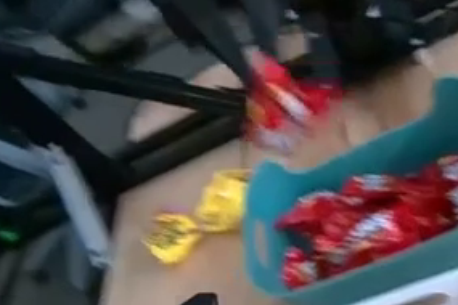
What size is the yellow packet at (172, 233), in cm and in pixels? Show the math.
Real span: about 5.5 cm
Edge pixels: (156, 257), (186, 215)
Span in the image = sqrt((186 - 156)^2 + (257 - 215)^2) = 52 px
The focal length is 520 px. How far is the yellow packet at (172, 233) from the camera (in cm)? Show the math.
Depth = focal length * real span / span in the image = 520 * 5.5 / 52 = 55.0 cm
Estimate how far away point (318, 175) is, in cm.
46.4
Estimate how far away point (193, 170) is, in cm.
64.1
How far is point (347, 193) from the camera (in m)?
0.422
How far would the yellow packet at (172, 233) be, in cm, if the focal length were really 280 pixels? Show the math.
Depth = focal length * real span / span in the image = 280 * 5.5 / 52 = 29.6 cm
